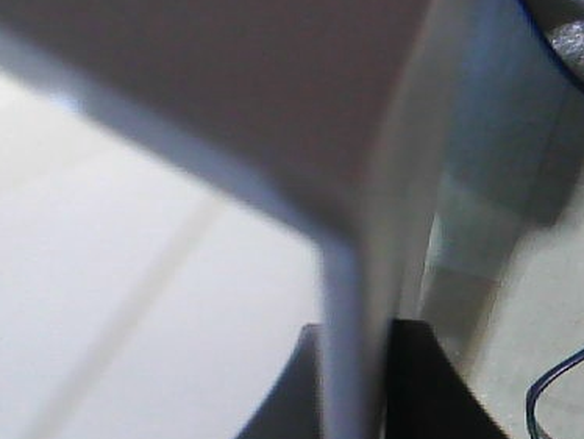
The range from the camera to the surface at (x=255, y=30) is 12.9cm.
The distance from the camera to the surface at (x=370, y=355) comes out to 10.8cm.
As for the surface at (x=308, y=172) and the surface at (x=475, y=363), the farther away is the surface at (x=475, y=363).
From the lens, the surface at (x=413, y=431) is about 8.7cm away.
